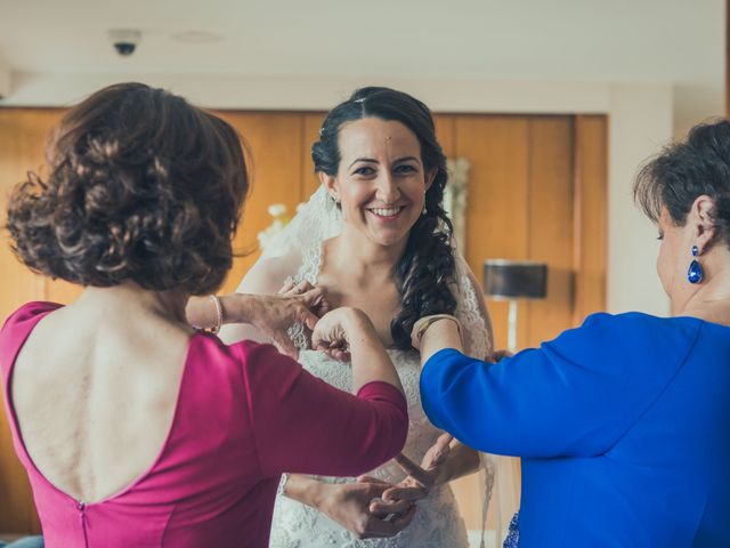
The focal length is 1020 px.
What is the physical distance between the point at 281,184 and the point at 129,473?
275 inches

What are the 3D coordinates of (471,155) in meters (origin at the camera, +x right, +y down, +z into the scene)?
(0.87, -0.96, 8.24)

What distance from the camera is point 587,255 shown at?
326 inches

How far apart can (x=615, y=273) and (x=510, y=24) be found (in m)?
2.87

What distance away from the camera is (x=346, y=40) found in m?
6.64

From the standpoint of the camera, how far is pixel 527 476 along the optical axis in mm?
1745

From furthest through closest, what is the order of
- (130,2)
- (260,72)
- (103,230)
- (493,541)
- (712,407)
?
(260,72) > (130,2) > (493,541) > (712,407) > (103,230)

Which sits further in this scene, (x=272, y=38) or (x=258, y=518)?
(x=272, y=38)

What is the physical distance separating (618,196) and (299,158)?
2.61 m

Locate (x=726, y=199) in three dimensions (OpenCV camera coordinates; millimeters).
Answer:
(588, -122, 1655)

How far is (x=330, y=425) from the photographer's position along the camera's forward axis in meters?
1.35

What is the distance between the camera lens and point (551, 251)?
27.3ft

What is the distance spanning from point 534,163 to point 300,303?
21.3 ft

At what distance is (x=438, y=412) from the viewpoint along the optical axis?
1669mm

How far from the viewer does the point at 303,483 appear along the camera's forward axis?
214 cm

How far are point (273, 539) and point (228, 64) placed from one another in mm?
5824

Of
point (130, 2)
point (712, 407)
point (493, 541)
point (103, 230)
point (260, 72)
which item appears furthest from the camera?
point (260, 72)

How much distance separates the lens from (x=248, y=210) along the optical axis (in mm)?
8203

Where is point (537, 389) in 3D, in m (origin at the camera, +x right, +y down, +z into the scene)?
(0.27, 0.18, 1.59)

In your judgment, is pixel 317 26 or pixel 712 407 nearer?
pixel 712 407

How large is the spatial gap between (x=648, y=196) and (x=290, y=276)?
867 mm

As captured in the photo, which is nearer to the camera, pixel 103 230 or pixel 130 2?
pixel 103 230

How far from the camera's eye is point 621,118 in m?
8.20
